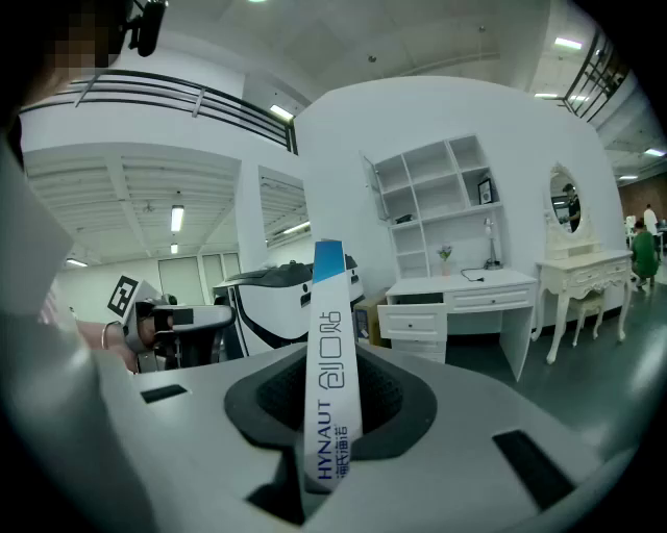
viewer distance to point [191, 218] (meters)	2.84
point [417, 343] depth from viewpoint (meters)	0.97
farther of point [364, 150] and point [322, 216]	point [322, 216]
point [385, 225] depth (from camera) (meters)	1.24
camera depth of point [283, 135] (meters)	2.25
